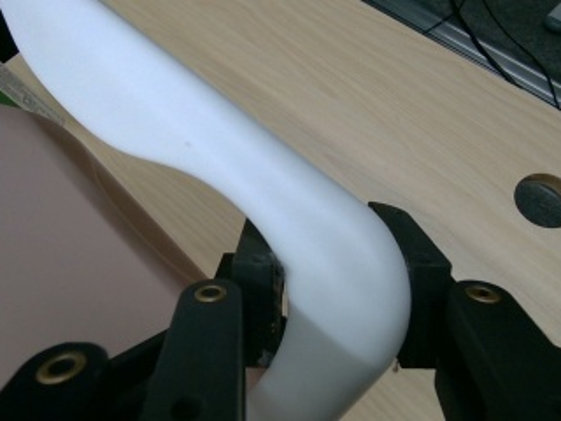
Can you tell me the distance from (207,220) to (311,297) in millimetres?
278

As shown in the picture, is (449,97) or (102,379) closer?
(102,379)

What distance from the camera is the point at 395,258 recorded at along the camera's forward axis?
7.5cm

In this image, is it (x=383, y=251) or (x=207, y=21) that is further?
(x=207, y=21)

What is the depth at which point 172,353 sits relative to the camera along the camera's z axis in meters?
0.057

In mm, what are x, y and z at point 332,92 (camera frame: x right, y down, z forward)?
(52, -118, 379)

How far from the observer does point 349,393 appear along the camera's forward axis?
7.9 centimetres

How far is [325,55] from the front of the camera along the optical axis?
39.8 cm

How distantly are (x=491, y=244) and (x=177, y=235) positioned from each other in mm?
266

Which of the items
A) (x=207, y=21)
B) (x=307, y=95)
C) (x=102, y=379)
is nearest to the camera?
(x=102, y=379)

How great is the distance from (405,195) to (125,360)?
299 millimetres

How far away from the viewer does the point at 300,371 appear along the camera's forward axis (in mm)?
80

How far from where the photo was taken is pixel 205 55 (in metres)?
0.421

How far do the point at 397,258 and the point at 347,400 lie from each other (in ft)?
0.107

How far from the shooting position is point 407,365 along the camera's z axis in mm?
81

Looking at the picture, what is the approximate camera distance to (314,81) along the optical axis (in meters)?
0.387

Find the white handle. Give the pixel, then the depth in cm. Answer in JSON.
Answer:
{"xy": [333, 264], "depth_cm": 7.5}

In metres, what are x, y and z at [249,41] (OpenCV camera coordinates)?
(-0.034, -0.186, 0.419)
